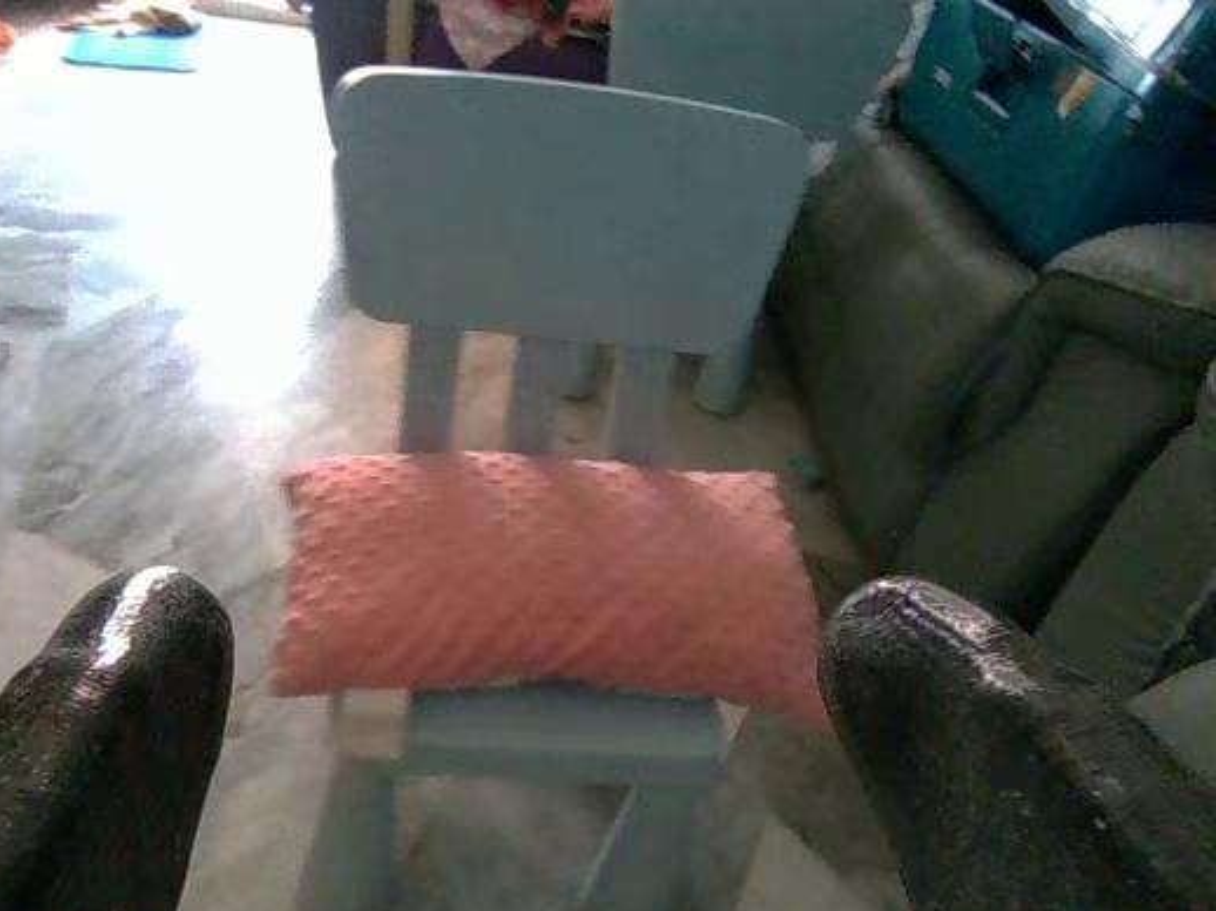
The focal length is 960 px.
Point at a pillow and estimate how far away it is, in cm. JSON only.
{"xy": [447, 569], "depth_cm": 71.4}
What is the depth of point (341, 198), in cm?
73.7
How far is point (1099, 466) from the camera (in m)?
0.878
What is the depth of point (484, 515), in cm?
75.2
